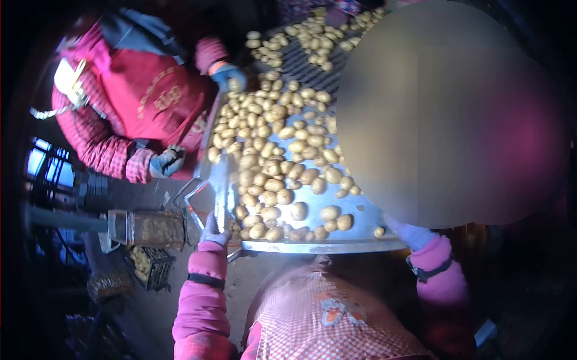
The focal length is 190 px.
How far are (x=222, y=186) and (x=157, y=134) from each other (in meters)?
0.289

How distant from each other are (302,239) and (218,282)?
237 millimetres

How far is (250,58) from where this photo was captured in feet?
1.923

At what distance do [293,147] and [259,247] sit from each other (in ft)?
0.937

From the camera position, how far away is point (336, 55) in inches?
21.89

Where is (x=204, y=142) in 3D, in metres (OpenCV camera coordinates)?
(-0.308, -0.154, 0.524)

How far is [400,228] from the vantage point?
0.319 meters

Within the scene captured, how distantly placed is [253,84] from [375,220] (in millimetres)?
604

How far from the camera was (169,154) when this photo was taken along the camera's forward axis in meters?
0.388

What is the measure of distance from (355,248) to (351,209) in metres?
0.114

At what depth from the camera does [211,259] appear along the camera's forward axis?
342 mm

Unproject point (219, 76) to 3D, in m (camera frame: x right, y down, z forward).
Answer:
(-0.242, -0.342, 0.438)

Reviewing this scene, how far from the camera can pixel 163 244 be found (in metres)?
1.164

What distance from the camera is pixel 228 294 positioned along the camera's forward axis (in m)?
1.178

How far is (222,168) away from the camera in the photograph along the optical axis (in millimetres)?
477

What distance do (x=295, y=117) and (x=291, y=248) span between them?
0.381 meters

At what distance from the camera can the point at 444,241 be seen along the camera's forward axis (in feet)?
0.859

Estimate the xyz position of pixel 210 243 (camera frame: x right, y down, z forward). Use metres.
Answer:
(-0.209, 0.125, 0.378)
